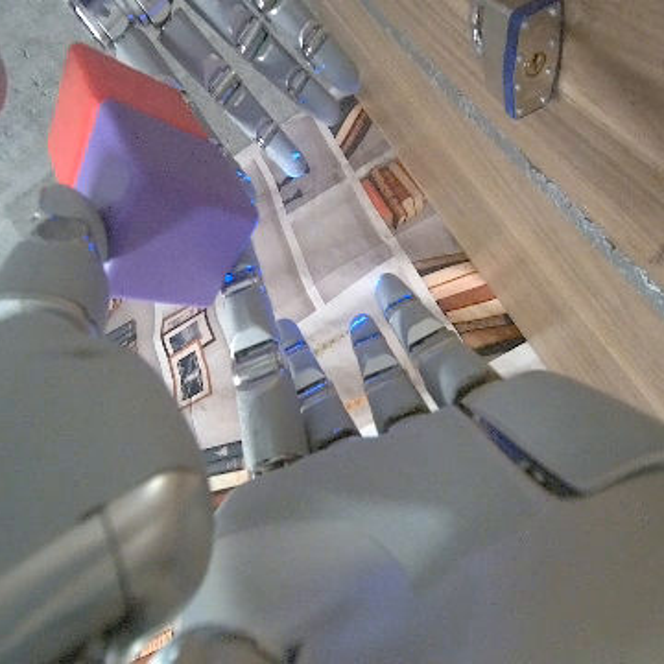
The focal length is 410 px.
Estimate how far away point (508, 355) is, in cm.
52.5
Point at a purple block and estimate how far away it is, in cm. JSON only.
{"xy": [174, 192], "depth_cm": 11.4}
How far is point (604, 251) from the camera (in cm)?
27.3
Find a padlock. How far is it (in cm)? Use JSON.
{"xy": [524, 50], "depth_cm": 21.4}
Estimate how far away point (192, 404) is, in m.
0.682
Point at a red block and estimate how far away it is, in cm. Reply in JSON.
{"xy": [98, 102], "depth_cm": 12.2}
